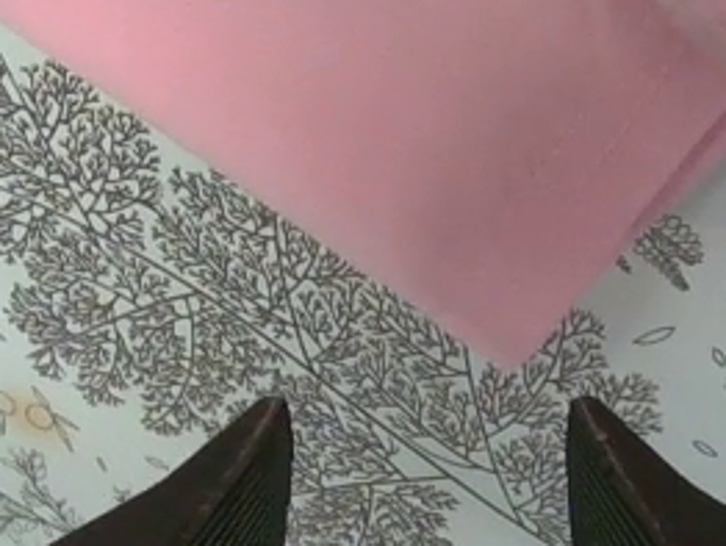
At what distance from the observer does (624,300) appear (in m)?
0.187

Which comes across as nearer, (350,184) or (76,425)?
(350,184)

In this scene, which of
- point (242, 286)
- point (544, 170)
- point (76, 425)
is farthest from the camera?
point (76, 425)

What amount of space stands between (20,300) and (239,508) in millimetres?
136

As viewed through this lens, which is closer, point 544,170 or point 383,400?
point 544,170

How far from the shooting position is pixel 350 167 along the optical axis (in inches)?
7.06

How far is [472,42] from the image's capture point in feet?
0.539

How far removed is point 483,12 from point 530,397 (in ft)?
0.249

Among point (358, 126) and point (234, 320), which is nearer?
point (358, 126)

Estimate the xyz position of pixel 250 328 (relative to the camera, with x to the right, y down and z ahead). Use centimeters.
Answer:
(-2.2, 1.1, 21.5)

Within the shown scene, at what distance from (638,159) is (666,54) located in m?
0.017

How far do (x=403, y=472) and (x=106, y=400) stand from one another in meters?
0.066

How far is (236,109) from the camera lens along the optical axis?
0.179 meters

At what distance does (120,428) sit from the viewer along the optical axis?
0.239 meters

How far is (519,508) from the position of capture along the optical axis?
0.217 meters

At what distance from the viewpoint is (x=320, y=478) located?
0.229 meters

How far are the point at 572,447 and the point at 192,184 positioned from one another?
0.307 ft

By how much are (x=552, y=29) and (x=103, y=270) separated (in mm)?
105

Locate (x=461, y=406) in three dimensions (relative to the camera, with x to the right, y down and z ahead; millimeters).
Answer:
(19, 26, 209)

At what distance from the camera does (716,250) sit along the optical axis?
0.177 meters

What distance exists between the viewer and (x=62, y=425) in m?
0.244

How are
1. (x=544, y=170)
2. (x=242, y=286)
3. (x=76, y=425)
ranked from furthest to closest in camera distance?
(x=76, y=425) → (x=242, y=286) → (x=544, y=170)

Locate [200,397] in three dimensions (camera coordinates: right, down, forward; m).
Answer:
(-0.033, 0.026, 0.228)
